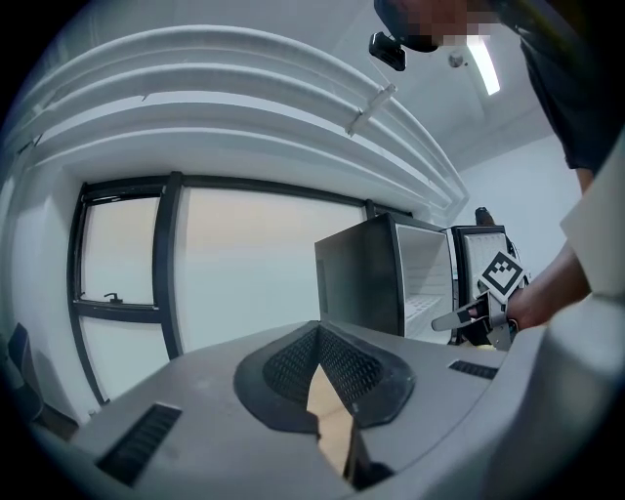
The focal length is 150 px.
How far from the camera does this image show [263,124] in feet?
2.39

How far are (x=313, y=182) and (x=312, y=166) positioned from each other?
184mm

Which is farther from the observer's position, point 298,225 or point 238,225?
point 298,225

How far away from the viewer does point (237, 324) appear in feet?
2.64

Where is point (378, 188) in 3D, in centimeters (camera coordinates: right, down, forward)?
(59.7, -56.8, 127.3)

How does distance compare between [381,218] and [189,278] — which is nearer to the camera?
[381,218]

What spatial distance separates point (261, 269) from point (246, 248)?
0.544 feet

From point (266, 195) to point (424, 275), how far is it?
1.09m

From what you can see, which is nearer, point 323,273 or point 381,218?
point 381,218

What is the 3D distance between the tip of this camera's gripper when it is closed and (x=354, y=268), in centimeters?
28.2

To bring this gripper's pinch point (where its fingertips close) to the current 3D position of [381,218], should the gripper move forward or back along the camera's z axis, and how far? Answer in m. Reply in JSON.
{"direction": "forward", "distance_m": 0.185}

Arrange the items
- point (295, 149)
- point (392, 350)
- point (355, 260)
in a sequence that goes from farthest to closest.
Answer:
1. point (295, 149)
2. point (355, 260)
3. point (392, 350)

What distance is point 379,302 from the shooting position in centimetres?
30.2

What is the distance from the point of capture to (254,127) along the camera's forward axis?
72.9 centimetres

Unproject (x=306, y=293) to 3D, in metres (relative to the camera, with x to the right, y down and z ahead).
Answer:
(-0.064, 0.321, 1.039)

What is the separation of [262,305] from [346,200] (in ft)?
3.73

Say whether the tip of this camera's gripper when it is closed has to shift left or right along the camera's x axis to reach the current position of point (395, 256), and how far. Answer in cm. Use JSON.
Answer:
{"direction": "right", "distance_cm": 15.3}

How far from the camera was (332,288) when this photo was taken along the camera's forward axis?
467mm

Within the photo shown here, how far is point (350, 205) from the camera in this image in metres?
1.39

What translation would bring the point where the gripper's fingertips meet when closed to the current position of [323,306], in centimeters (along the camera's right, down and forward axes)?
(2.4, 15.5, 40.7)

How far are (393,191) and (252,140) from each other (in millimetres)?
1314

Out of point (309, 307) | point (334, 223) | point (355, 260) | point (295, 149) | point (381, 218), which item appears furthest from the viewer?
point (334, 223)

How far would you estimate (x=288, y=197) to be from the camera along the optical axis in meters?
1.11

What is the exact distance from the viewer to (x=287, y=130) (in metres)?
0.80

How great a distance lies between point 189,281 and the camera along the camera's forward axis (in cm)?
72.7

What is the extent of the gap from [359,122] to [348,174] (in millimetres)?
379

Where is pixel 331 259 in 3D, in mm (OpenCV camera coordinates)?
(53, 33, 471)
